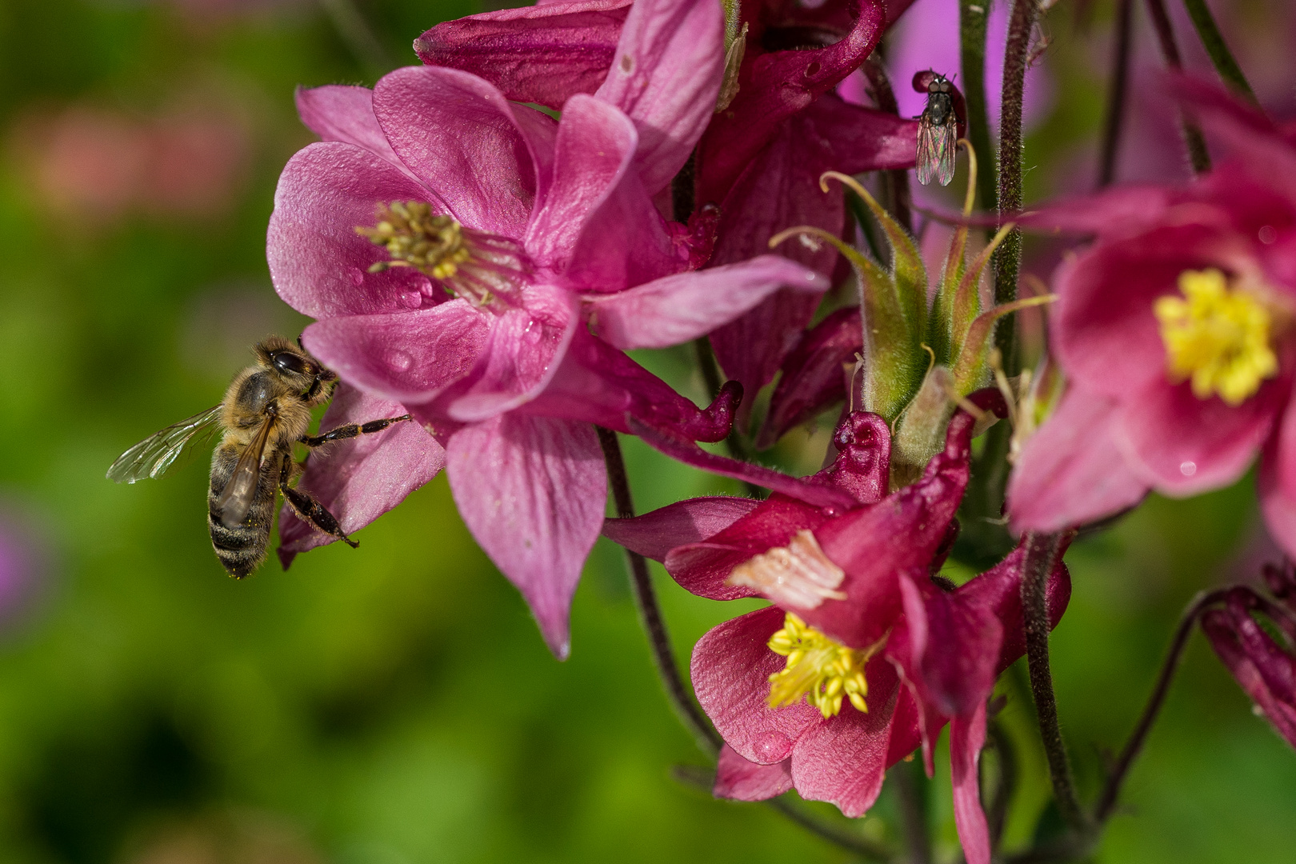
Please identify which of the honeybee at pixel (x=253, y=450) and the pink petal at pixel (x=532, y=506) is nearest the camera.
pink petal
Compare the spot at (x=539, y=563) with the flower stem at pixel (x=654, y=610): which one is closer to the camera?
spot at (x=539, y=563)
I'd like the distance from the camera to the black fly at pixel (x=938, y=134). Use cm.
10.3
Check which of the spot at (x=234, y=484) and the spot at (x=924, y=627) is farther from the camera.
spot at (x=234, y=484)
camera to the spot at (x=1134, y=450) distance pls
Use cm.
8.6
